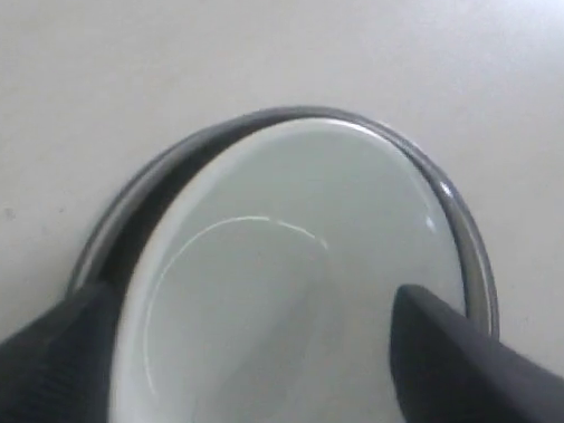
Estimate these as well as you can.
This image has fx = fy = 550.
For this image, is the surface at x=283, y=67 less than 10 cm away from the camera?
no
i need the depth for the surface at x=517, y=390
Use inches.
Around 3.1 in.
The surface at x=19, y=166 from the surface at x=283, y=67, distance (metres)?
I get 0.119 m.
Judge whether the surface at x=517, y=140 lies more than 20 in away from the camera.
no
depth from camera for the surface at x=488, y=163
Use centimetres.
The camera is 29.9 cm from the surface at x=488, y=163.
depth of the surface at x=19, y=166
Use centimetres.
It's 20.0 cm away.
